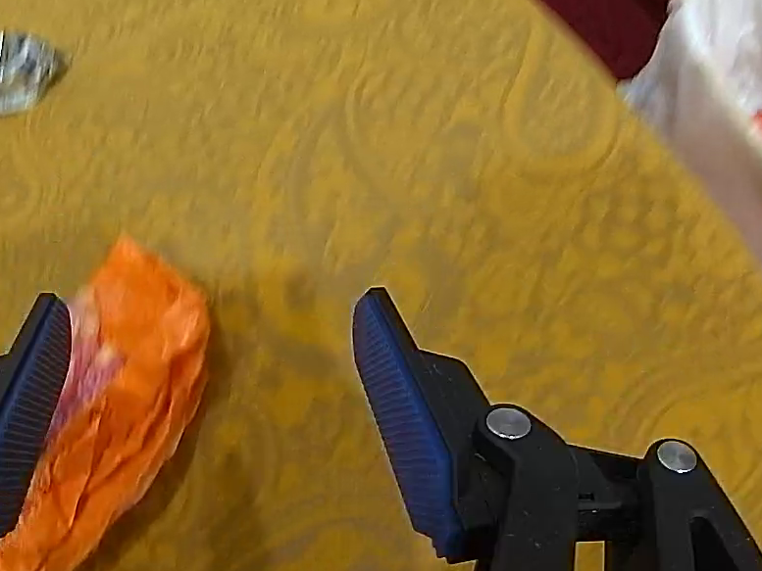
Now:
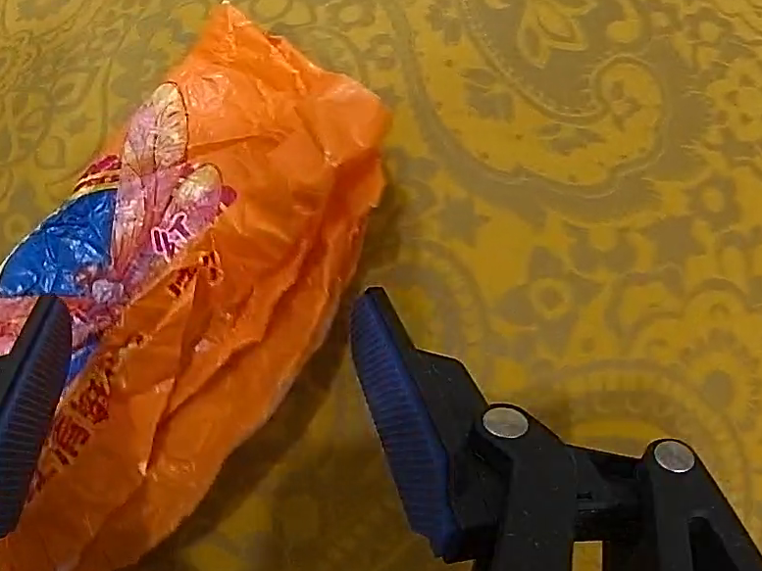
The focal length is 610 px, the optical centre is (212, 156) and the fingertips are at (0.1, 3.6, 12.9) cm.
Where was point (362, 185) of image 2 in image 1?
[189, 365]
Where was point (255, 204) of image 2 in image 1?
[135, 369]
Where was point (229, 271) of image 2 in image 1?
[120, 410]
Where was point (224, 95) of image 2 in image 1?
[121, 297]
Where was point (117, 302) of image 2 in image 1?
[58, 426]
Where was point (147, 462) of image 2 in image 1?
[73, 519]
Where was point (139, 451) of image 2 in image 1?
[68, 512]
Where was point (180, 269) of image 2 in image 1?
[91, 409]
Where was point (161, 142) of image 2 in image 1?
[85, 323]
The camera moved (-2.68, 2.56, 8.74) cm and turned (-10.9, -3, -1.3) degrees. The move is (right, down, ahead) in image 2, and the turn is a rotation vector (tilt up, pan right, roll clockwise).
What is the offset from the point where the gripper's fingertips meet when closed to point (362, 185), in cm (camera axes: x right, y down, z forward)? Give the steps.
Same point in image 1: (189, 365)
Lens distortion: small
Corrected for the turn = (189, 365) rotated by (10.9, 3, 1.3) degrees = (218, 242)
Shift in x = 218 - 362 = -144 px
Pixels from centre = 218 - 212 = 6 px
Depth = (focal length · move right - pixels from centre · move ahead) / shift = (610 · (-2.68) - 6 · 8.74) / (-144) = (-1634.8 - 52.44) / (-144) = -1687.24 / (-144) = 11.7 cm
Right of the camera = (x - centre x) · depth / focal length = (362 - 212) · 11.7 / 610 = 2.9 cm
Down from the camera = (y - centre y) · depth / focal length = (185 - 156) · 11.7 / 610 = 0.6 cm
From the fingertips = (right, down, depth) - fingertips = (2.9, 0.6, 11.7) - (0.1, 3.6, 12.9) = (2.8, -3.0, -1.2) cm
Would the fingertips close on that exact spot? no
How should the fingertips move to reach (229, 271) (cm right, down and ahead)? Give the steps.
Same point in image 1: (120, 410)
Lens distortion: too large to triangulate
Depth by eye ≈ 12.4 cm
Right of the camera = (x - centre x) · depth / focal length = (229 - 212) · 12.4 / 610 = 0.3 cm
Down from the camera = (y - centre y) · depth / focal length = (271 - 156) · 12.4 / 610 = 2.3 cm
From the fingertips = (right, down, depth) - fingertips = (0.3, 2.3, 12.4) - (0.1, 3.6, 12.9) = (0.2, -1.3, -0.5) cm
Would the fingertips close on that exact spot? maybe
